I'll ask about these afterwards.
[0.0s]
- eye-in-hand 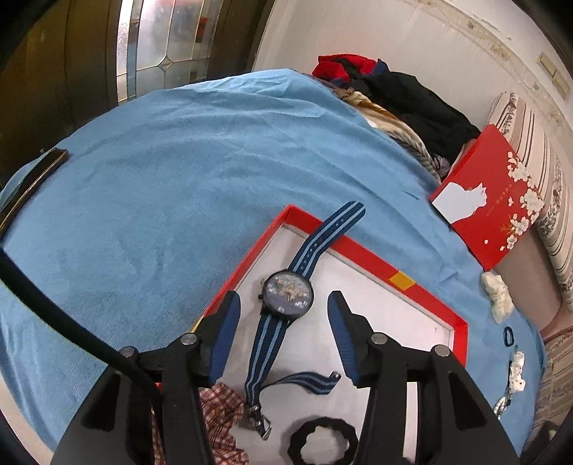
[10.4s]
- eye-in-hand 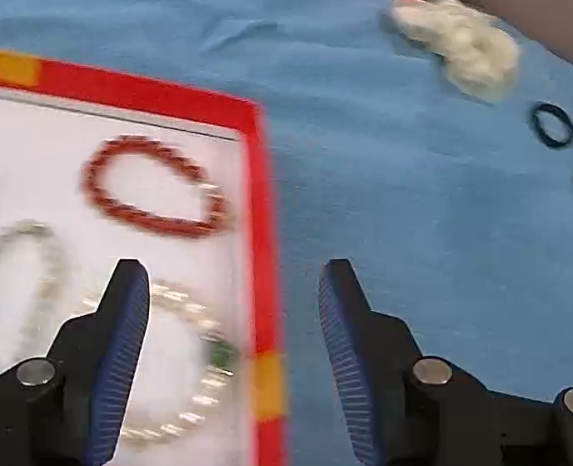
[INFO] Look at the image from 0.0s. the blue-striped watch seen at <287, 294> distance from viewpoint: 6.4 inches
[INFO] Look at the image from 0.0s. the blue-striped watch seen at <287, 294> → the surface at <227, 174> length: 5.7 inches
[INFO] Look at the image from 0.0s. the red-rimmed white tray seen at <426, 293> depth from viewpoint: 7.6 inches
